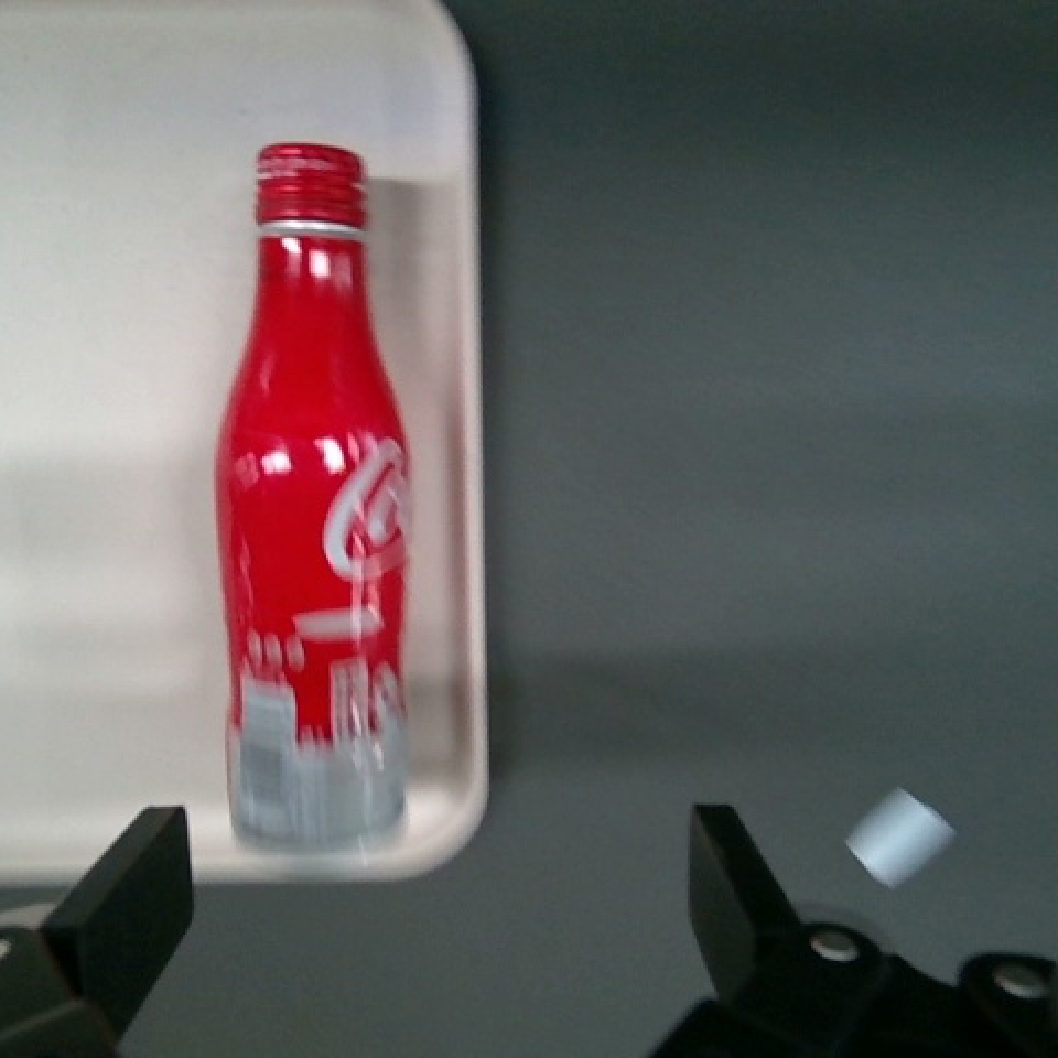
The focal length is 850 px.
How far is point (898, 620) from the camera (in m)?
0.28
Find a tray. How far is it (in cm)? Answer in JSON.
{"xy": [12, 186], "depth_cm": 24.8}
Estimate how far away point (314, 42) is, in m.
0.24
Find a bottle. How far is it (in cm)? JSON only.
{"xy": [309, 463], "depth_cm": 21.7}
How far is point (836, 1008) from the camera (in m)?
0.08
